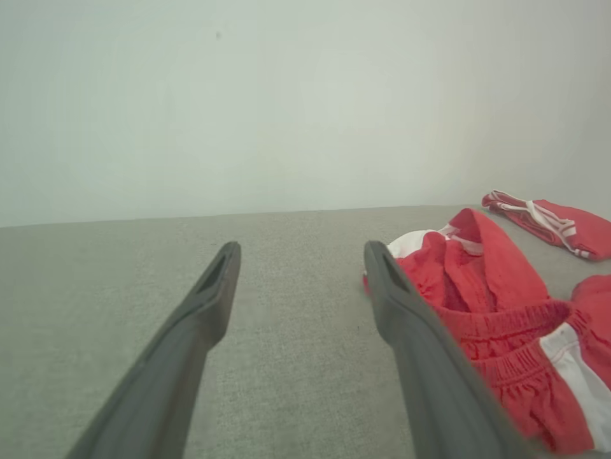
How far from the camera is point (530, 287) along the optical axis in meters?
0.23

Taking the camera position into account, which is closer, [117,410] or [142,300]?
[117,410]

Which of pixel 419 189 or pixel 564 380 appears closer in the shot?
pixel 564 380

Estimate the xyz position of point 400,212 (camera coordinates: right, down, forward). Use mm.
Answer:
(151, -27, 496)

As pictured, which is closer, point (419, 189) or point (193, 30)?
point (193, 30)

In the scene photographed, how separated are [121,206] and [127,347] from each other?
0.42 meters

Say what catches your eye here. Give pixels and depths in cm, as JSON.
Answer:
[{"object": "garment", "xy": [527, 319], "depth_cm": 19.9}]

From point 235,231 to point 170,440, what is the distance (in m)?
0.34

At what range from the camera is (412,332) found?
2.98 inches

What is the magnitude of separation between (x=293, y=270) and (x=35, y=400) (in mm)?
220

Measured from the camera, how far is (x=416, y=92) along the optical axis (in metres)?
0.63

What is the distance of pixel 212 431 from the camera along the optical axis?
17.5cm

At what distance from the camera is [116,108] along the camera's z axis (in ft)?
1.64

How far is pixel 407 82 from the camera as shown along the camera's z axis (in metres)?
0.61

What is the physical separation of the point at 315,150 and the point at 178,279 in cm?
41.3

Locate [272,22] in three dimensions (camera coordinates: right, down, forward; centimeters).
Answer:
(-5.5, -33.9, 51.2)

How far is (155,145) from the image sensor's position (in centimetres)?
53.7

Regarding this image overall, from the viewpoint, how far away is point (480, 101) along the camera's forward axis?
67.5cm
